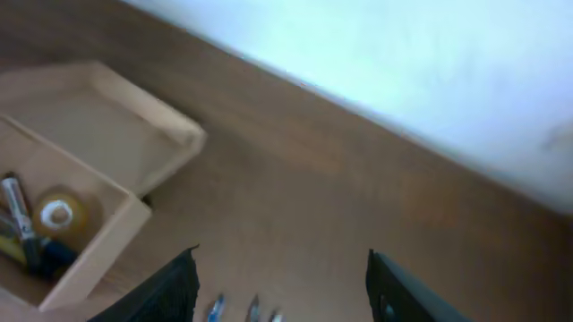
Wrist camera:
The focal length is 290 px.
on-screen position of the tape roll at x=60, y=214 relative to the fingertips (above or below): above
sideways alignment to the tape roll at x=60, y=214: 30.0cm left
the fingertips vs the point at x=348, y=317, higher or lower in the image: higher
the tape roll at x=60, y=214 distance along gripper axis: 24.6cm
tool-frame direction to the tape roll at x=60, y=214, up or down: down
